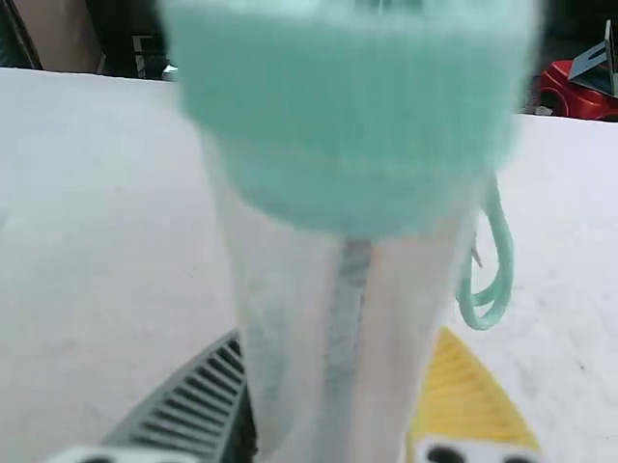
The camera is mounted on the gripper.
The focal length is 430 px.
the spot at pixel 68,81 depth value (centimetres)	40.8
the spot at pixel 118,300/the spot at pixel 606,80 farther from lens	spot at pixel 606,80
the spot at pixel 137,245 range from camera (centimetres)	28.4
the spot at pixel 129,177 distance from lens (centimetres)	32.8
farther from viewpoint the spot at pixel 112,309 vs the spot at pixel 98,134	spot at pixel 98,134
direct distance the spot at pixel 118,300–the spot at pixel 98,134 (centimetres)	17.0
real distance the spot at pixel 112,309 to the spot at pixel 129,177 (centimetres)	11.8
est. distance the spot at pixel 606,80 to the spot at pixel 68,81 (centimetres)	150.1
